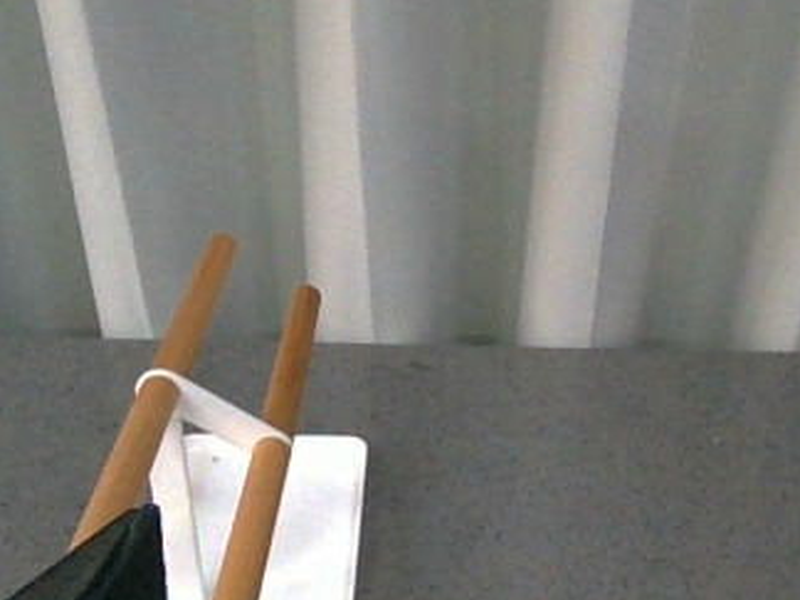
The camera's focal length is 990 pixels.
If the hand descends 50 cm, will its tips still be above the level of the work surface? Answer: No
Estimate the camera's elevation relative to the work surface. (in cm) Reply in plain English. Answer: The camera is at 35.8 cm.
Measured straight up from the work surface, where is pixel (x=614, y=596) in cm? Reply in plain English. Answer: Its height is 0.0 cm.
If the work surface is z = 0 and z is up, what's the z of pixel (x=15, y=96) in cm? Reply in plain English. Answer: It's 15.7 cm up.
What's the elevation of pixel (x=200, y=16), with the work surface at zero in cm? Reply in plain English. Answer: Its height is 21.2 cm.
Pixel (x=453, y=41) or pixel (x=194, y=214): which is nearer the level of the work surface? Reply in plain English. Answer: Pixel (x=194, y=214) is lower.
